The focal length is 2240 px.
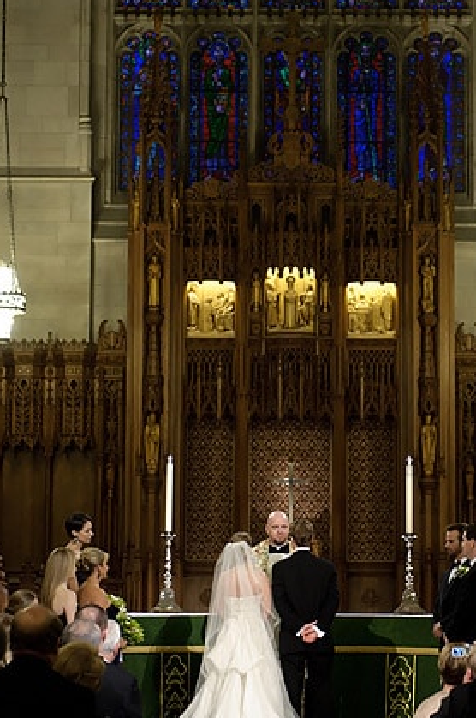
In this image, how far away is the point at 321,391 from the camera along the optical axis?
81.0 ft

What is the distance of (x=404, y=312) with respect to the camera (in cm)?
2446

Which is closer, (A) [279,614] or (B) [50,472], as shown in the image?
(A) [279,614]

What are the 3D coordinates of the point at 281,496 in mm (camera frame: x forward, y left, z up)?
(24799, -482, -1506)

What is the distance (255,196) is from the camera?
24.7m

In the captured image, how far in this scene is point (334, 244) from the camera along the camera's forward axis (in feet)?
80.5

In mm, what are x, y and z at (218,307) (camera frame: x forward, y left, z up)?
(24749, 217, 566)

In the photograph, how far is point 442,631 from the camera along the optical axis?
44.6ft

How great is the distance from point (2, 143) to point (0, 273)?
3.52 m

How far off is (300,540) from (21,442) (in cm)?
820

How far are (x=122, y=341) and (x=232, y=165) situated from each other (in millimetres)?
3108

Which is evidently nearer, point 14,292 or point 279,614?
point 279,614

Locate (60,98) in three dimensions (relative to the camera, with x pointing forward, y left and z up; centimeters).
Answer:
(2662, 211, 309)

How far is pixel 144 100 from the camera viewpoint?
24.9 m

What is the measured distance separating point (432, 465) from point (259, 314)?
249cm

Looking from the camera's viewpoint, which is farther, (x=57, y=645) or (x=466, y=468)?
(x=466, y=468)

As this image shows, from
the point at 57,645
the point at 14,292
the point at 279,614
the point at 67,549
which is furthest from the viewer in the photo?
the point at 14,292

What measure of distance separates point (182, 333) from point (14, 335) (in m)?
2.39

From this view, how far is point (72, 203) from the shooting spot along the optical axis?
26.4 m

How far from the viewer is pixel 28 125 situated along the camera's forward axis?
87.2 ft

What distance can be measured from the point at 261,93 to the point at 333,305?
3.67 metres

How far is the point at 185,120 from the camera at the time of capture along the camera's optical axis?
2700cm

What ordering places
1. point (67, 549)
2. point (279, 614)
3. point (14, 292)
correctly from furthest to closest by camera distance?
1. point (14, 292)
2. point (279, 614)
3. point (67, 549)
